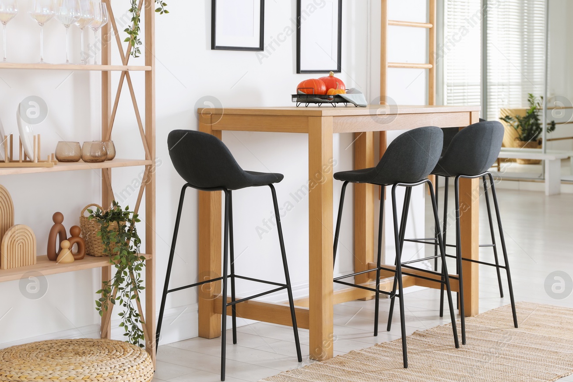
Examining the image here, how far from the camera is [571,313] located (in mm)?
4069

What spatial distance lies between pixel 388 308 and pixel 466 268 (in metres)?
0.51

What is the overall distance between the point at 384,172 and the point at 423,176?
0.65 ft

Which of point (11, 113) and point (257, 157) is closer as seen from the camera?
point (11, 113)

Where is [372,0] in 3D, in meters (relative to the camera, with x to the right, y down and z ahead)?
(0.51, -1.12, 4.54)

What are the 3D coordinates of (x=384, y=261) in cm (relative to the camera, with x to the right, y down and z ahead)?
(60, 43, 470)

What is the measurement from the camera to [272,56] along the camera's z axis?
4.06 m

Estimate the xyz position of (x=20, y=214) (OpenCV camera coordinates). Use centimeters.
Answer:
(-106, 9, 309)

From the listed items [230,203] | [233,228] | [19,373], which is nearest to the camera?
[19,373]

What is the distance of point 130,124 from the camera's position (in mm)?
3449

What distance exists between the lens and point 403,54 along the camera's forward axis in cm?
473

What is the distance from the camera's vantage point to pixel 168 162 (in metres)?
3.63

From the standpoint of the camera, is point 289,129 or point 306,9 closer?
point 289,129

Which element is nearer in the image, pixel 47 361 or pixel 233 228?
pixel 47 361

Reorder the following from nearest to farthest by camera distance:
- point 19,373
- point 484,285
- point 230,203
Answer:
1. point 19,373
2. point 230,203
3. point 484,285

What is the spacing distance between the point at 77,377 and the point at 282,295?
5.59ft

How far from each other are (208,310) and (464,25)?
7164 mm

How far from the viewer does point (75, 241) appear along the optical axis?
3109mm

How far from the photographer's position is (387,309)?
4296mm

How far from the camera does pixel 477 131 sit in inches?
140

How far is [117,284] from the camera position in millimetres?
3135

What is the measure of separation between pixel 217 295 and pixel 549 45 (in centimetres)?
698

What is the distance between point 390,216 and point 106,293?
2072 millimetres
